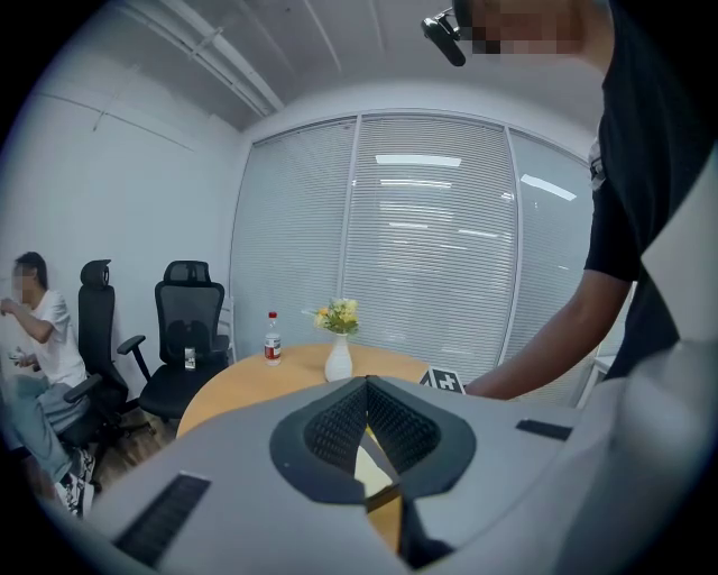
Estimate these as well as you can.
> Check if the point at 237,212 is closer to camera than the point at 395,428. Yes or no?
No.
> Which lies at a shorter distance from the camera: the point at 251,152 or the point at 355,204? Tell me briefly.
That would be the point at 355,204.
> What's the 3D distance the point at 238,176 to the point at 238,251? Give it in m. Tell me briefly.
Somewhere around 0.77 m.
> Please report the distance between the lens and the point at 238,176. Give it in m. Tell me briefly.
The depth is 1.27 m.
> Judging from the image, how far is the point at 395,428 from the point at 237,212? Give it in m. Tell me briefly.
My estimate is 1.87 m.
